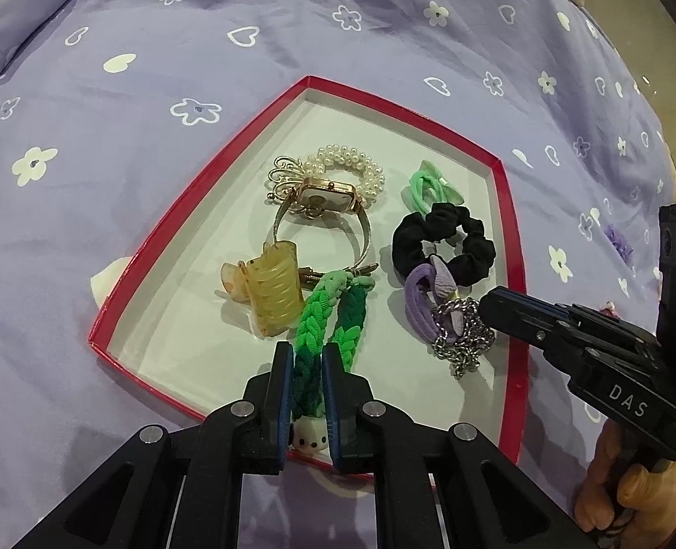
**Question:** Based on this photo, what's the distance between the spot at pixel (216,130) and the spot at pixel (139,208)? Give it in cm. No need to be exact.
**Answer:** I get 9 cm.

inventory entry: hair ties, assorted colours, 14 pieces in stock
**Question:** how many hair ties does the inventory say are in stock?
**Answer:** the inventory lists 14 pieces in stock.

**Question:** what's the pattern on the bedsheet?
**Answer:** flowers and hearts

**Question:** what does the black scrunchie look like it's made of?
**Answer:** it looks like it's made of soft fabric.

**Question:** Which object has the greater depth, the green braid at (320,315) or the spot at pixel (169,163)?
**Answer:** The spot at pixel (169,163) is deeper.

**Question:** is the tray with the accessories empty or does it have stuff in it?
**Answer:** it has stuff in it

